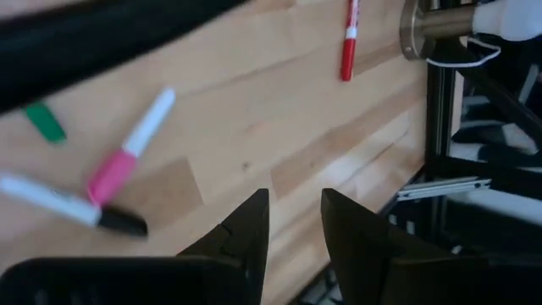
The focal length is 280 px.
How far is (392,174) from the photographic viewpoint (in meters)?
0.455

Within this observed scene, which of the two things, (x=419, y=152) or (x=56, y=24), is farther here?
(x=419, y=152)

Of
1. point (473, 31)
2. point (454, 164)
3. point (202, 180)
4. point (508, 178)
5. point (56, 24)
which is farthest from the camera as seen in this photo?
point (454, 164)

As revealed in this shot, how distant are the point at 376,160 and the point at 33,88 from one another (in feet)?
1.282

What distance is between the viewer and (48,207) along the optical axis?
162 millimetres

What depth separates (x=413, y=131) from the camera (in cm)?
47.6

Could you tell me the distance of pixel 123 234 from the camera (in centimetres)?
18.9

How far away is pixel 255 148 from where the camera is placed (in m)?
0.256

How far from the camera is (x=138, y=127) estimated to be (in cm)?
18.2

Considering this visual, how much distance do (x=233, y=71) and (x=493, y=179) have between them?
483 mm

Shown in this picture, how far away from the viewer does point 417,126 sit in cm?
48.4

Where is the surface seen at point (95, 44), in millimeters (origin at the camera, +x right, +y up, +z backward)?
(-105, 65, -161)

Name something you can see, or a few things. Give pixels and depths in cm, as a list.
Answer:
- red marker (347, 42): 30.3 cm
- black cap (124, 223): 18.3 cm
- green cap (45, 123): 14.9 cm

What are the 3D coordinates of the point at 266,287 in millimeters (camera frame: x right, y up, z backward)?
(-7, -148, -306)

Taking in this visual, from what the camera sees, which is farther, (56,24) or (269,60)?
(269,60)

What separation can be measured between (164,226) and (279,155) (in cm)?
12.4

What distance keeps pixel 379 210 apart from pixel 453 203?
0.290 m

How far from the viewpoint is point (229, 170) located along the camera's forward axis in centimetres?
24.2
